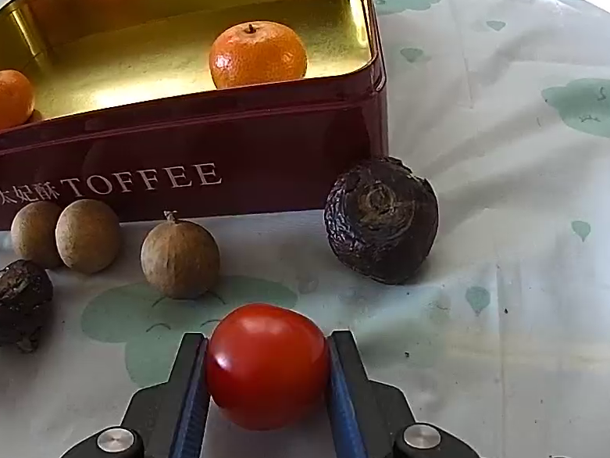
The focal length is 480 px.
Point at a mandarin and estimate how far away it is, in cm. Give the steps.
Location: (254, 52)
Opposite edges: (209, 58), (304, 46)
Size in the image = √((304 - 209)² + (58 - 46)²) = 96 px
Physical size ≈ 4.1 cm
Depth = focal length · physical size / size in the image = 480 · 4.1 / 96 = 20.5 cm
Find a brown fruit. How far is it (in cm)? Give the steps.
Location: (180, 256)
Opposite edges: (144, 241), (218, 278)
Size in the image = √((218 - 144)² + (278 - 241)²) = 83 px
Physical size ≈ 2.5 cm
Depth = focal length · physical size / size in the image = 480 · 2.5 / 83 = 14.5 cm
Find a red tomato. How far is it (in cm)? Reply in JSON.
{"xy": [267, 363], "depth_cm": 10.4}
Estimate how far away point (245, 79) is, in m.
0.191
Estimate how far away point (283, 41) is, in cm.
19.0
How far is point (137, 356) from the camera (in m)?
0.140
